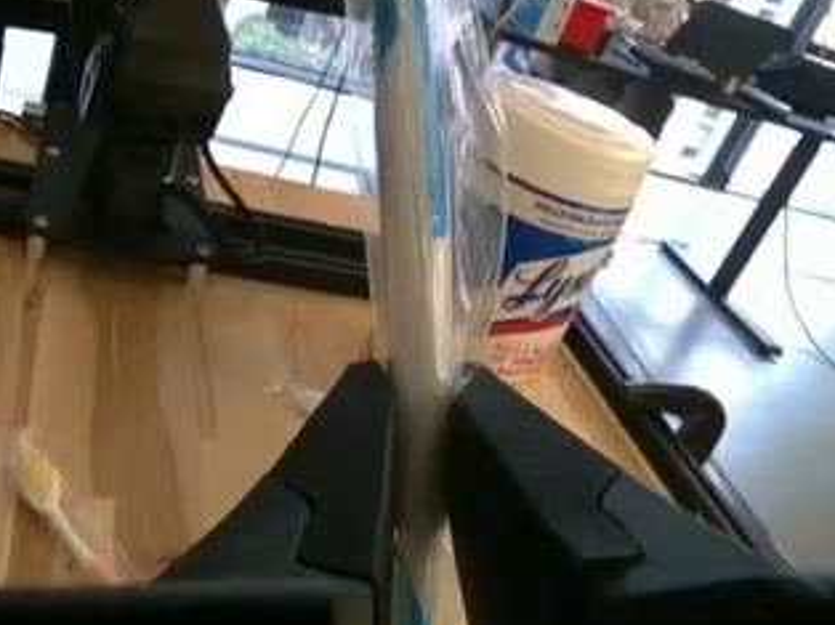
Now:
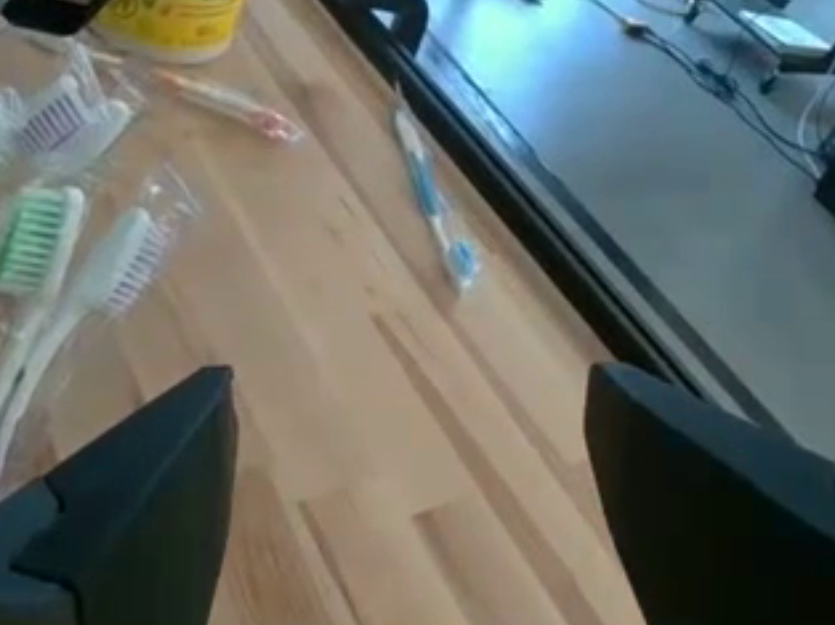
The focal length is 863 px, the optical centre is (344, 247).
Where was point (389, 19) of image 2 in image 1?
[677, 424]
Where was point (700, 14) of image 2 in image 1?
out of view
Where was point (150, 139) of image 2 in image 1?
hidden
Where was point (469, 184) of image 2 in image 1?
out of view
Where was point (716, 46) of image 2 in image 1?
out of view
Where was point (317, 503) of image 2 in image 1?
out of view
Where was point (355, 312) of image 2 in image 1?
out of view
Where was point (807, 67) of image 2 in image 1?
out of view
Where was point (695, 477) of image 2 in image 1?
on the gripper
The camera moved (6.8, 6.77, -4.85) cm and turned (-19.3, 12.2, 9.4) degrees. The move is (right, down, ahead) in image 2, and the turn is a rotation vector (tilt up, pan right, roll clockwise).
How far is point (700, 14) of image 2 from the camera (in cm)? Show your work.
Same point in image 1: out of view, so can't triangulate
Estimated depth ≈ 365.4 cm
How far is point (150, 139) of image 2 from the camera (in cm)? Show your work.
Same point in image 1: hidden, so can't triangulate
Estimated depth ≈ 51.5 cm
